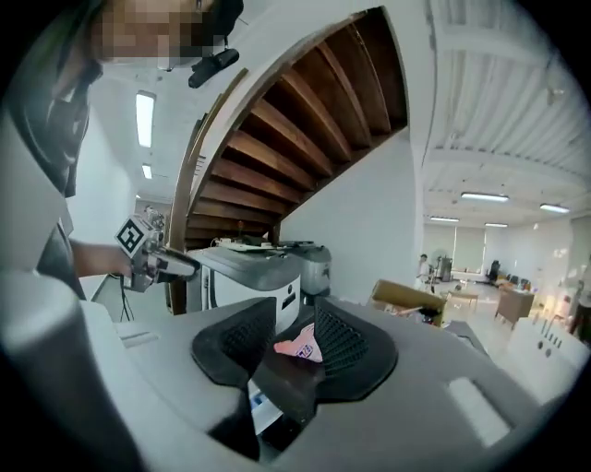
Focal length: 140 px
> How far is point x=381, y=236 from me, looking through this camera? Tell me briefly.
Roughly 1.33 meters from the viewpoint.
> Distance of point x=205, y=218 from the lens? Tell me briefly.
Roughly 1.49 meters from the viewpoint.
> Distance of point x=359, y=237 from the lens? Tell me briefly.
About 1.45 meters.
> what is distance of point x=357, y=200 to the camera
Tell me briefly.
It's about 1.47 meters away.
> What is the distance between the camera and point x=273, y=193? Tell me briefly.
1.48 meters or so.
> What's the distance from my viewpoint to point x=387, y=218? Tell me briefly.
Roughly 1.31 meters from the viewpoint.
